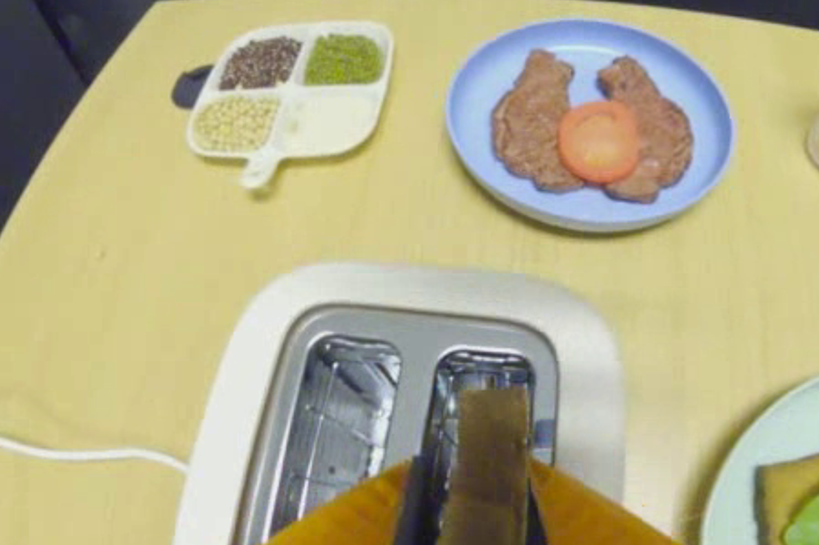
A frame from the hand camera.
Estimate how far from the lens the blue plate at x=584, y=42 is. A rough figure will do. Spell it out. four hundred sixty-three millimetres
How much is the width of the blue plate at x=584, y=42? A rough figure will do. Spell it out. two hundred nine millimetres
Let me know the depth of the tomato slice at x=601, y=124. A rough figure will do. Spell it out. three hundred ninety-five millimetres
